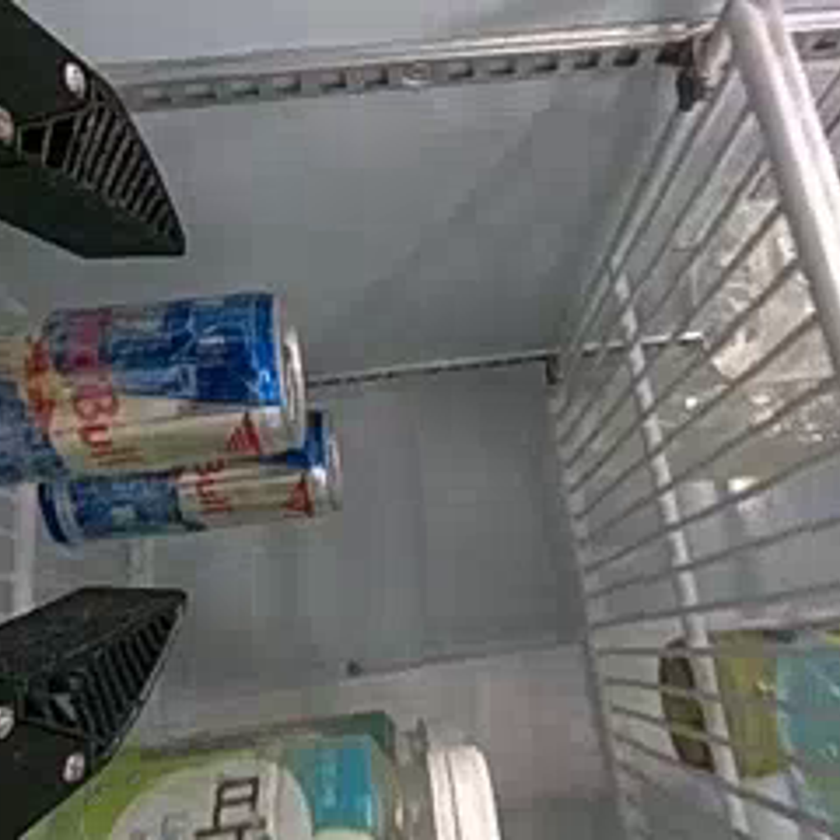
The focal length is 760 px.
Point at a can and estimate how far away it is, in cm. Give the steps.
Pixel: (218, 495)
Edges: (55, 534), (338, 457)
Size in pixels = √((338 − 55)² + (534 − 457)²) = 293 px
True size ≈ 13.4 cm
Distance = focal length × true size ÷ size in pixels = 760 × 13.4 ÷ 293 = 34.8 cm
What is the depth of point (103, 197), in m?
0.138
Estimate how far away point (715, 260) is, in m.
0.263
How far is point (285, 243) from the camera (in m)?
0.341
